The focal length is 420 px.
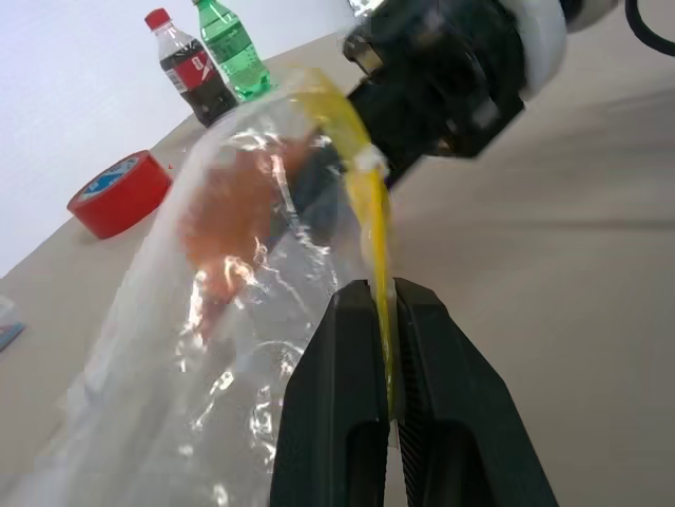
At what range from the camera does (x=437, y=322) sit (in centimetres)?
7.3

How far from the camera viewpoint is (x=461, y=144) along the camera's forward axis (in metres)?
0.166

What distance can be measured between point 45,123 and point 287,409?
0.813 metres

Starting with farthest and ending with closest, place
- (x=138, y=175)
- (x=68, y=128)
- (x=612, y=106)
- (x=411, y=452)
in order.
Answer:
1. (x=68, y=128)
2. (x=138, y=175)
3. (x=612, y=106)
4. (x=411, y=452)

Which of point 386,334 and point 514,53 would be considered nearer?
point 386,334

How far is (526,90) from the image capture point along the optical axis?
16.0 centimetres

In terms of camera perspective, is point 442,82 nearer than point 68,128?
Yes

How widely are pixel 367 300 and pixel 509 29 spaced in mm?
120

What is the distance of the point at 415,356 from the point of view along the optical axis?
0.223 feet

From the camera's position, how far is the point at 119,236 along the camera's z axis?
0.492 metres

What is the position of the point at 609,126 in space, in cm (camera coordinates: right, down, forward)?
(14.5, -6.8, 21.8)

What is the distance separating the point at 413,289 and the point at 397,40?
0.104 metres

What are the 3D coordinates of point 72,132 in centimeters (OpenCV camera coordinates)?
(-45.5, -20.9, 70.7)

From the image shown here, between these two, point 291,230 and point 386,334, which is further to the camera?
point 291,230

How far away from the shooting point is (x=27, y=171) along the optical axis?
669 mm

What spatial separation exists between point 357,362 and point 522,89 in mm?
140

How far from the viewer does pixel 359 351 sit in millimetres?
67

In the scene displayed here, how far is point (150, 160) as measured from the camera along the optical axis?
521 mm

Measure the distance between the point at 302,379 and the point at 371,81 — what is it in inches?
5.13

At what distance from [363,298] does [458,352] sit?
20mm

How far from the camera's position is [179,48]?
51.4 centimetres

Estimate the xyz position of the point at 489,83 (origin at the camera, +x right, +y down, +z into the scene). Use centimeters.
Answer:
(5.5, -6.1, 14.8)

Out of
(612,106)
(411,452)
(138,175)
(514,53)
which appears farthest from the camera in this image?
(138,175)
